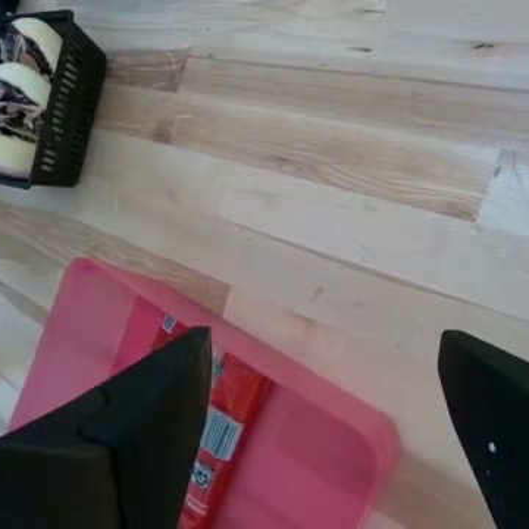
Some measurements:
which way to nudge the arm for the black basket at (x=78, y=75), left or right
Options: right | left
left

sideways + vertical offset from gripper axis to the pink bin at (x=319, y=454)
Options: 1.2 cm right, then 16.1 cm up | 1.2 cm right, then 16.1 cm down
1.2 cm right, then 16.1 cm down

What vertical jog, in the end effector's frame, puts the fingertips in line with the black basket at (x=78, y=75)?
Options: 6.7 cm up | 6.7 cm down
6.7 cm up

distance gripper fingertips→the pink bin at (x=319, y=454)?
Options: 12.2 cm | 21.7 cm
21.7 cm

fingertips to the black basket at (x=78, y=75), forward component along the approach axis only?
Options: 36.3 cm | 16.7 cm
36.3 cm

